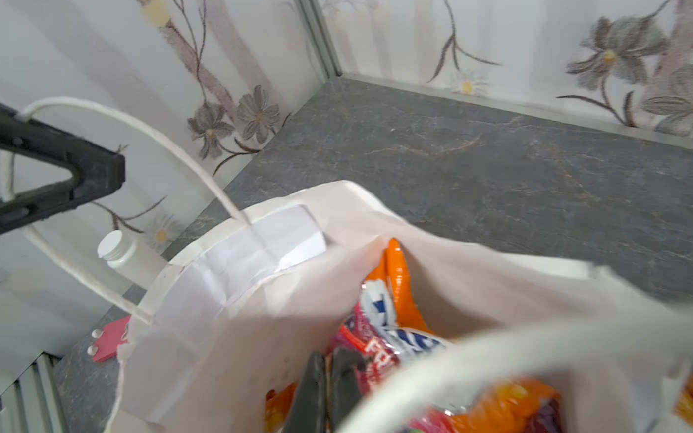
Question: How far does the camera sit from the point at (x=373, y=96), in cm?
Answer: 63.7 centimetres

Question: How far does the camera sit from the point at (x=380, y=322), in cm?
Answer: 22.2 centimetres

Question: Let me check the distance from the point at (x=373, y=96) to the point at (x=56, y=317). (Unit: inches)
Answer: 25.4 inches

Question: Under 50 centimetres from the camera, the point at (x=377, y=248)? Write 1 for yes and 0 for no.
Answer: 1

